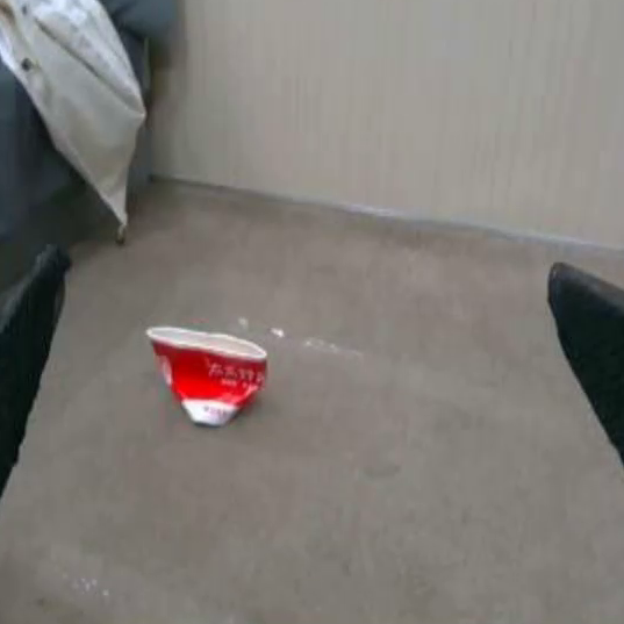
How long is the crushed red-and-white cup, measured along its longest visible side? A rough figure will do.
~0.13 meters
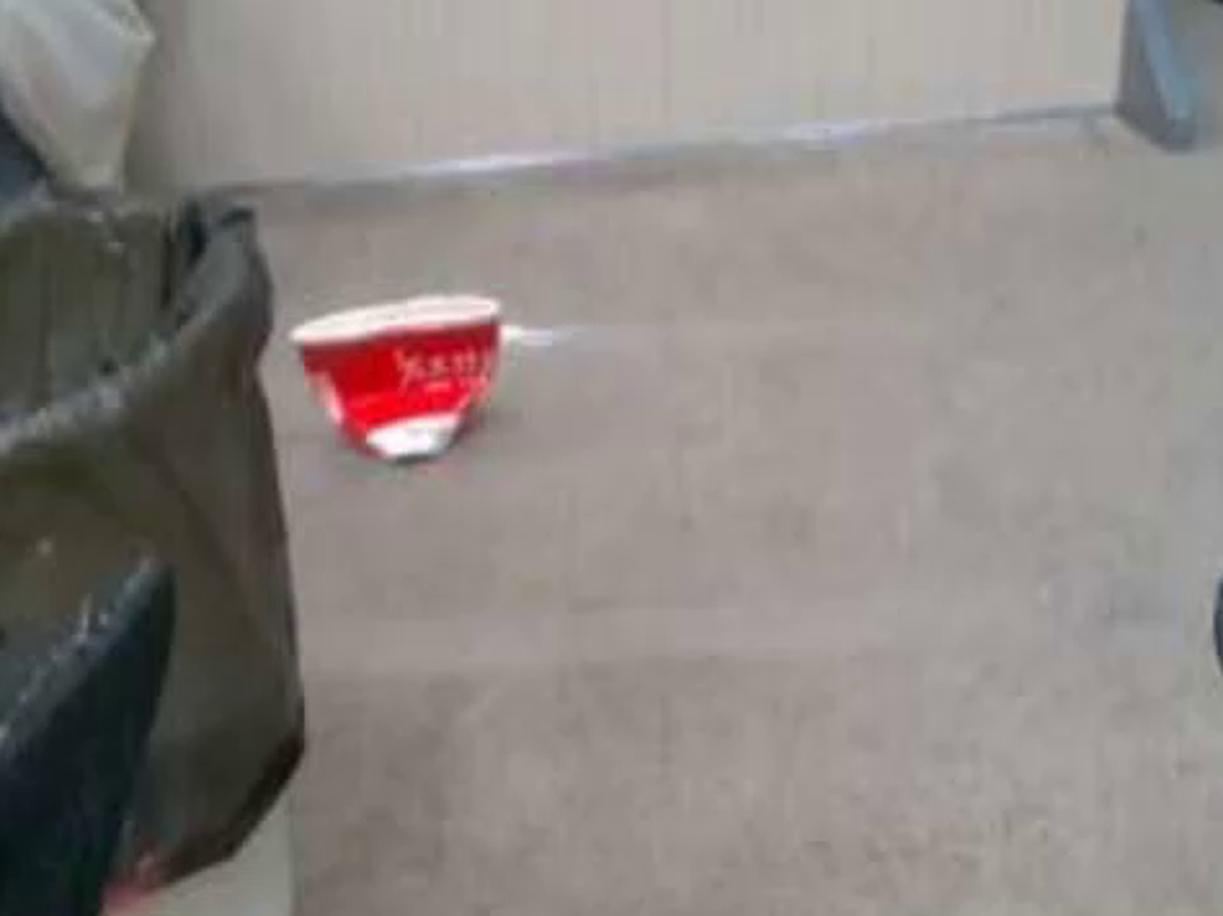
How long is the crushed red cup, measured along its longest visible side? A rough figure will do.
~0.14 meters
